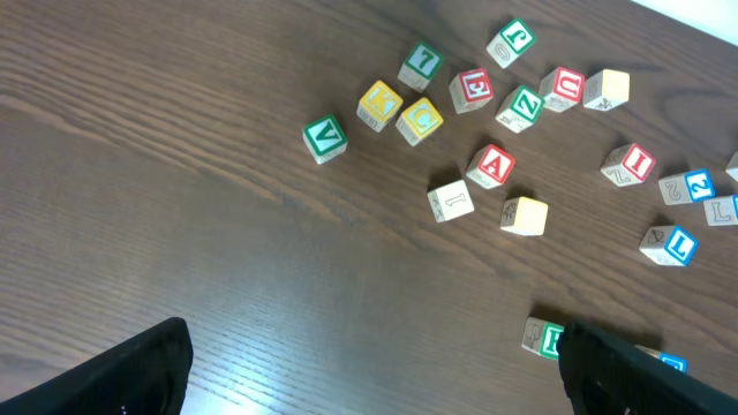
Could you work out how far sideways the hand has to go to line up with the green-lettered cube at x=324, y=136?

Left by 41 millimeters

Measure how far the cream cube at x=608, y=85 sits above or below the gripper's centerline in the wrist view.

Up by 18 millimeters

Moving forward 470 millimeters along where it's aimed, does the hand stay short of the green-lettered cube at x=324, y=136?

Nope

